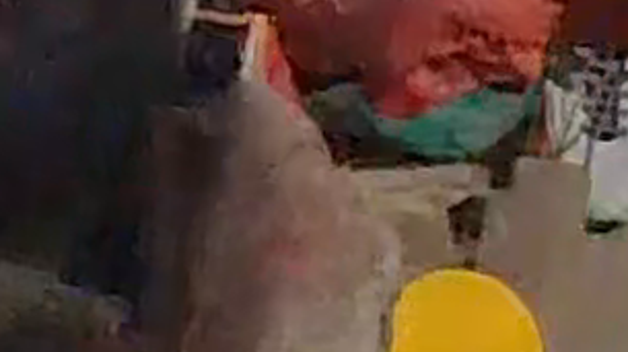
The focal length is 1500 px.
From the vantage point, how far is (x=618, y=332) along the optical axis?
1378mm

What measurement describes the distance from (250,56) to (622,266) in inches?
31.07

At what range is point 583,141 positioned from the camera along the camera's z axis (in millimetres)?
1399

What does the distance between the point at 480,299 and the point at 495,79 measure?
145 mm

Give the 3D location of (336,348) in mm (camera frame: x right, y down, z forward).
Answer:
(12, 92, 796)

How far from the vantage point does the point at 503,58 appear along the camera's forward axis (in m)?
0.883

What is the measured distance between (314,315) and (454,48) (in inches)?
7.19

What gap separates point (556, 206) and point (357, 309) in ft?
2.076

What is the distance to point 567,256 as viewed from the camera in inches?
55.00

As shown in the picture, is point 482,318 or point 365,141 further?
point 482,318

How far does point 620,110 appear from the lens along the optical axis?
4.630 feet

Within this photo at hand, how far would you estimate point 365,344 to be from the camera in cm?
80.8

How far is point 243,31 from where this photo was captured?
2.235 ft

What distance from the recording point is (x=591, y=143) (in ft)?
4.613

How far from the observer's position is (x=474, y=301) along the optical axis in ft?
3.080

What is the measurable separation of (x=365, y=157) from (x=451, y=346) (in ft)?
0.544

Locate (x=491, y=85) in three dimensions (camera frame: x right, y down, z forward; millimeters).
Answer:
(106, -54, 892)

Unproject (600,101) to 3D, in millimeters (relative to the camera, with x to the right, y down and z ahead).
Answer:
(271, -70, 1411)

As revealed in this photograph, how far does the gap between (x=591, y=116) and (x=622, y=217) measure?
3.90 inches
